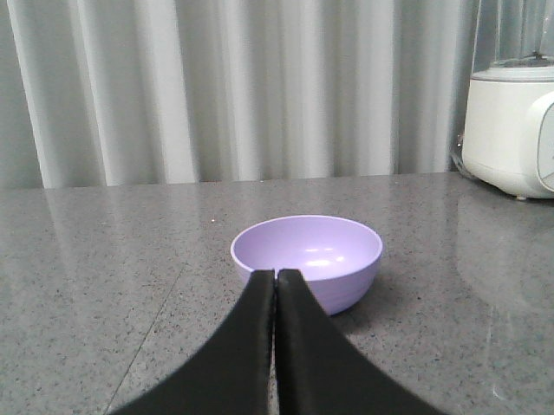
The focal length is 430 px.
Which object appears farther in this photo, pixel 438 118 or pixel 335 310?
pixel 438 118

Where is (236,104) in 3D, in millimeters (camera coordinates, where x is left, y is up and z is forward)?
(72, 182, 756)

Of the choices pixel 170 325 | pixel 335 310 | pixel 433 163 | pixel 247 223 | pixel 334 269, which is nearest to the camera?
pixel 335 310

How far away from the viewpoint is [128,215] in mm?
651

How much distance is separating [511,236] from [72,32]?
0.756 metres

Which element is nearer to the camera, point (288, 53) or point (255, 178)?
point (288, 53)

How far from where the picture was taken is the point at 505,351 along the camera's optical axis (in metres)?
0.317

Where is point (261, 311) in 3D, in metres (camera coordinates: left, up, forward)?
(0.003, -0.022, 0.093)

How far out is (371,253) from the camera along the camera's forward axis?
0.381m

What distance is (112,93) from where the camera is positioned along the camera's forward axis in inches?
30.17

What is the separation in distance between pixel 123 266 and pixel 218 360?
44.3 cm

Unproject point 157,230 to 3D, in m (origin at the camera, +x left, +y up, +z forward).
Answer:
(0.162, -0.030, 0.586)

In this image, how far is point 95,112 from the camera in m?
0.772

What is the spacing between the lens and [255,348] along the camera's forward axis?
3.11 inches

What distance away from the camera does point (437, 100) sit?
75.6cm

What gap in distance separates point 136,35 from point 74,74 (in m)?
0.138

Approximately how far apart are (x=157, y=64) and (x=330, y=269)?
1.717 ft

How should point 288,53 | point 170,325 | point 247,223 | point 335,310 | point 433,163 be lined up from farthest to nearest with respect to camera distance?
point 433,163 → point 288,53 → point 247,223 → point 170,325 → point 335,310

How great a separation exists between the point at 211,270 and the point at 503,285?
0.282 meters

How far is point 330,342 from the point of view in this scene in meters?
0.082

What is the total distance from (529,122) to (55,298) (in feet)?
1.917

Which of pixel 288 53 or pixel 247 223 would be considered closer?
pixel 247 223

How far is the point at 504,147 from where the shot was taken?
590 millimetres
